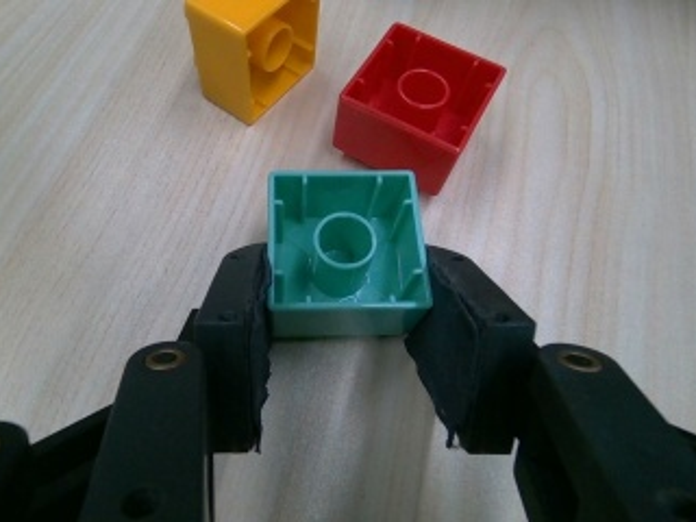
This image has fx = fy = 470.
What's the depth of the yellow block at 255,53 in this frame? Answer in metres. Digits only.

0.120

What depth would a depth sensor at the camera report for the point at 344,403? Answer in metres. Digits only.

0.106

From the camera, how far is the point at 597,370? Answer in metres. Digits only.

0.067

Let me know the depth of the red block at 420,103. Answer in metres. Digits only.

0.127

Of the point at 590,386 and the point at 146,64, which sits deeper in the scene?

point at 146,64

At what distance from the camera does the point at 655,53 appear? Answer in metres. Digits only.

0.168

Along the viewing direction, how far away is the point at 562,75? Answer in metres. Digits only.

0.159

